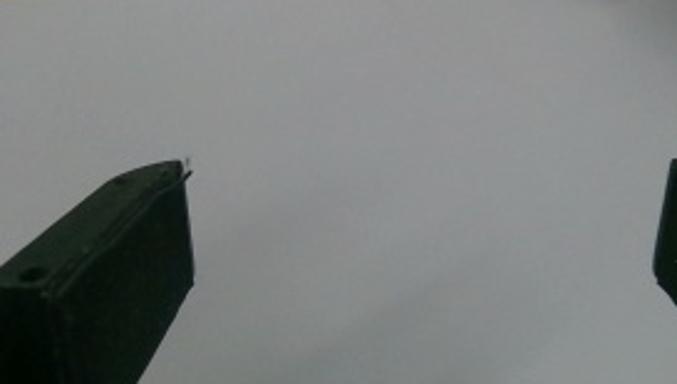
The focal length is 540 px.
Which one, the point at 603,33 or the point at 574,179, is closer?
the point at 574,179

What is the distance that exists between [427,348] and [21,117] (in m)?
0.226

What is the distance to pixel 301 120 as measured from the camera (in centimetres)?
26.9

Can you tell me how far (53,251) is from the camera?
0.226 ft

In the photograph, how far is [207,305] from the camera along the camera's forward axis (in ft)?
0.663

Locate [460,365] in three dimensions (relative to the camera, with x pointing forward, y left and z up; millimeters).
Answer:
(184, -41, -58)

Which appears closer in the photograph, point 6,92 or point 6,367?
point 6,367

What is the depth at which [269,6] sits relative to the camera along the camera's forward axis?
0.344 m

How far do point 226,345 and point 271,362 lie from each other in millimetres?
17

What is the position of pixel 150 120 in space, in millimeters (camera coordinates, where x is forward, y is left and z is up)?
(270, 93, 36)

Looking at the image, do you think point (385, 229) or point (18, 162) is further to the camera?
point (18, 162)

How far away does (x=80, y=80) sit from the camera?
0.963 ft

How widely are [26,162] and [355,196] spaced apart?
0.499 feet

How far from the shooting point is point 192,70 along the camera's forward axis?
0.298 meters

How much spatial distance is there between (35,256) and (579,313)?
18.2cm

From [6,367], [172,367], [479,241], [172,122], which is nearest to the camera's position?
[6,367]

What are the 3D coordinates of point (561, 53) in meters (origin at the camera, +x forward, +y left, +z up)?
(0.305, -0.131, 0.082)

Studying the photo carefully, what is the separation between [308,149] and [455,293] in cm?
9.7

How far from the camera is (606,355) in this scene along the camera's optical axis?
0.185 meters

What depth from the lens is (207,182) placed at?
0.243m

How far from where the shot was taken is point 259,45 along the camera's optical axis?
31.4 centimetres

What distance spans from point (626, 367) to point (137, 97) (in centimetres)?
25.1

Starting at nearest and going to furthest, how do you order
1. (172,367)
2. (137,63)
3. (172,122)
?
(172,367), (172,122), (137,63)
